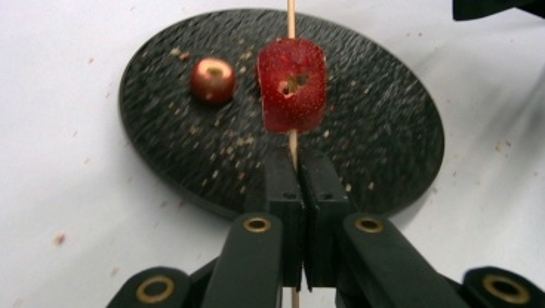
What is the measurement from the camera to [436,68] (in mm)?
303

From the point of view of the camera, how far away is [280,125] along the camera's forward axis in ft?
0.29

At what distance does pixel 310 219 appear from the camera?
0.08 meters

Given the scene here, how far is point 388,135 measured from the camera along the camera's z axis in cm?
21.3

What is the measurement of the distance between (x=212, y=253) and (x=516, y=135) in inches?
9.82

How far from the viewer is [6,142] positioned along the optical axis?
0.18 m

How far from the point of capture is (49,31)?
25.0 cm

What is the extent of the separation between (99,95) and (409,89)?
0.718ft

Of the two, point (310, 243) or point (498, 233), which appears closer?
point (310, 243)

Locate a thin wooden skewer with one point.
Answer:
(291, 6)

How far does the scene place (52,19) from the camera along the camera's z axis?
10.25 inches

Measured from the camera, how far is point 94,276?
141 millimetres

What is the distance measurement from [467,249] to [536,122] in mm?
162

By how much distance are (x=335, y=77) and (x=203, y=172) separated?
13.8 cm

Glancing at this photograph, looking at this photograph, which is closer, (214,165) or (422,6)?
(214,165)

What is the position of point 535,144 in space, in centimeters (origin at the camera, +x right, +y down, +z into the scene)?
(20.2, -0.7, 25.3)

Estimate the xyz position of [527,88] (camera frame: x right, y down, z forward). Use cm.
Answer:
(23.6, -6.1, 30.4)

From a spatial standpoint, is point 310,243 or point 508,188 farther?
point 508,188
